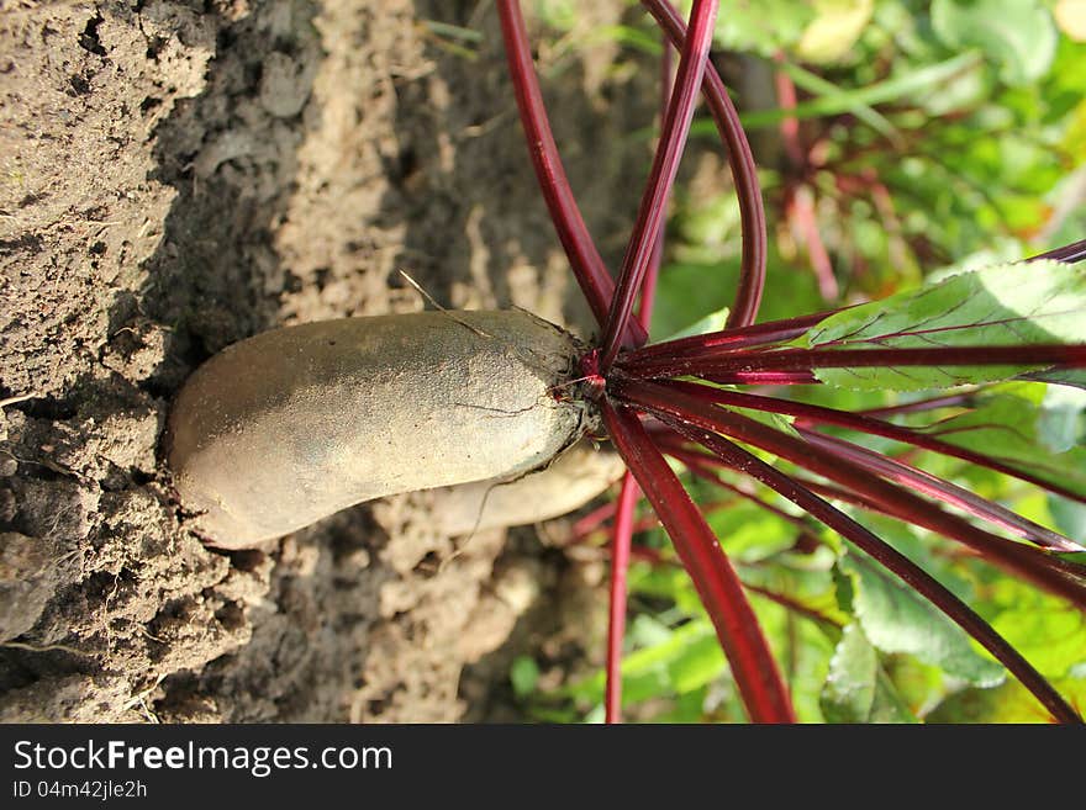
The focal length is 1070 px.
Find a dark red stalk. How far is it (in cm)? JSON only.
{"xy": [704, 570], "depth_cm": 27.2}
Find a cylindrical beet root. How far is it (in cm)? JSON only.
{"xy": [367, 414], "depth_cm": 28.8}
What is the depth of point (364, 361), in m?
0.291
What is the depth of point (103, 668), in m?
0.280
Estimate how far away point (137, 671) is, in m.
0.286
